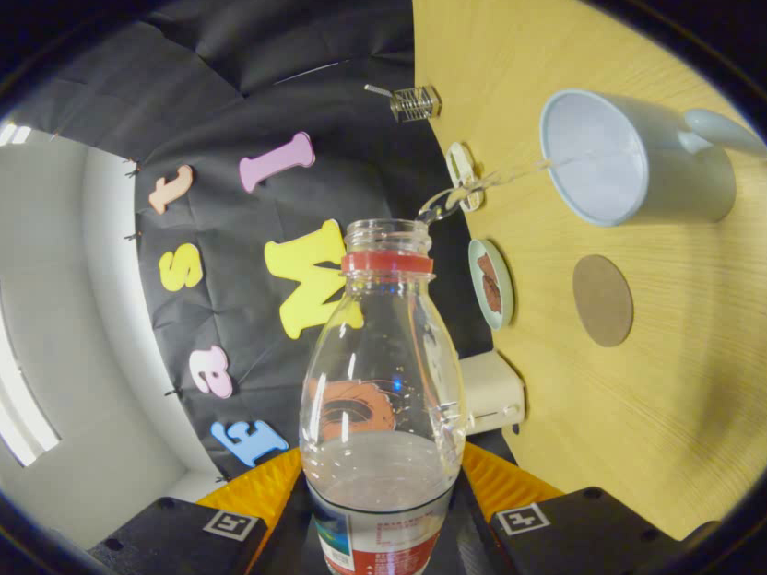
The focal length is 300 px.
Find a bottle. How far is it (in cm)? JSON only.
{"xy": [382, 425], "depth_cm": 8.5}
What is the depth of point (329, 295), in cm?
89.5
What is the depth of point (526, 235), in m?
0.360
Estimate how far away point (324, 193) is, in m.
0.816
